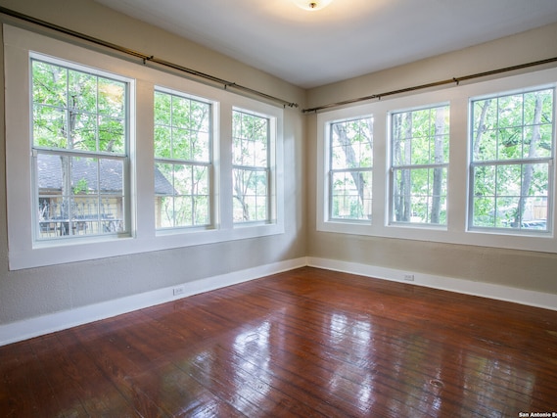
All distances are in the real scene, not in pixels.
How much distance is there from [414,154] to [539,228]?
1674 mm

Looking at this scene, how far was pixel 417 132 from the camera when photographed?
4.22 meters

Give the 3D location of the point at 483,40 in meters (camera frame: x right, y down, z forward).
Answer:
(2.38, -1.95, 3.52)

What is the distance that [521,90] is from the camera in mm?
3392

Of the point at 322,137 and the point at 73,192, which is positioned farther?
the point at 322,137

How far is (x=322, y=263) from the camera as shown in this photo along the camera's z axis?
17.3 feet

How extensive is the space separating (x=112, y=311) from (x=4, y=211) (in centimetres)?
127

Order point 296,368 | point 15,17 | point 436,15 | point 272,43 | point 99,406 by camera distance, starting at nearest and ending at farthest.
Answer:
point 99,406, point 296,368, point 15,17, point 436,15, point 272,43

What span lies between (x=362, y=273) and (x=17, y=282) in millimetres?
4053

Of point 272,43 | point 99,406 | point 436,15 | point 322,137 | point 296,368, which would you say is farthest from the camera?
point 322,137

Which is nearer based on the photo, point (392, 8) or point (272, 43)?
point (392, 8)

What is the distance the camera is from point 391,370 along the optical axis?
211 centimetres

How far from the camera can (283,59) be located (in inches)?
164

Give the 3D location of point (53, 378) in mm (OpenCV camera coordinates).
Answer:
(-1472, 1110, 2098)

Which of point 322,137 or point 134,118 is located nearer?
point 134,118

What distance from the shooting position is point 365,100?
4.61 m

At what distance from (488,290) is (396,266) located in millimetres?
1132

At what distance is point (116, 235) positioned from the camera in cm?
329

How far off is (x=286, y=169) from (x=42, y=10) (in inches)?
131

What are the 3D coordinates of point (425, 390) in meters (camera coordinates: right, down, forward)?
(0.91, 1.12, 1.88)

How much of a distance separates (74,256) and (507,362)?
365cm

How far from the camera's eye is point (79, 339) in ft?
8.79

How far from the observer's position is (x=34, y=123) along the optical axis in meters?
2.77
